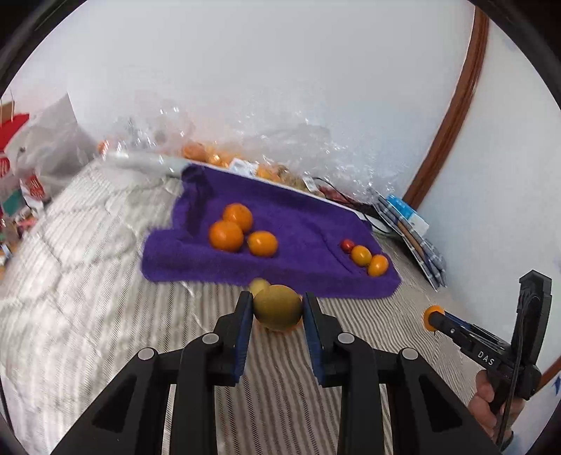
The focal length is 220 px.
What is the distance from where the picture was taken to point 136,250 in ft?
0.671

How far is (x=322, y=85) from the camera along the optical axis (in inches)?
16.92

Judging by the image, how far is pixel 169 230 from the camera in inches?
7.56

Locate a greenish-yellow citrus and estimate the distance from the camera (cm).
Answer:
[277, 306], 11.1 cm

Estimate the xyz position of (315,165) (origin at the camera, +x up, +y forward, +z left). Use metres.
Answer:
(0.191, 0.499, -0.094)

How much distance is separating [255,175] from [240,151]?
0.265 ft

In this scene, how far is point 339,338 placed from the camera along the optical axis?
7.5 centimetres

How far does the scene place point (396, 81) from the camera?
433mm

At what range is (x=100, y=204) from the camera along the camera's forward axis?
8.85 inches

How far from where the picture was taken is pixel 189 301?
19.0 cm

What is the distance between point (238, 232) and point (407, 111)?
2.194 ft

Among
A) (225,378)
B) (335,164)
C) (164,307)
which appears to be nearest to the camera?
(225,378)

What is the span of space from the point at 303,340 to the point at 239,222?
0.531 feet

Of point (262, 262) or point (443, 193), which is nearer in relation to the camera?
point (262, 262)

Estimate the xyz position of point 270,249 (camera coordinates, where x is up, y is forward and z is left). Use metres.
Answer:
(-0.008, 0.262, 0.008)

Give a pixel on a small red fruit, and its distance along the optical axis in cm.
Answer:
(347, 245), 35.3 cm

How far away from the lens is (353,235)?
408mm

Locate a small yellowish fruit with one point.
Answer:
(258, 285)

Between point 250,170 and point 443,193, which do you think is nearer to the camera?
point 250,170

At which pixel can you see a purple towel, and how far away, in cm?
[291, 224], 36.5 cm

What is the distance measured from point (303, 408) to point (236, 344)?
13.0 centimetres
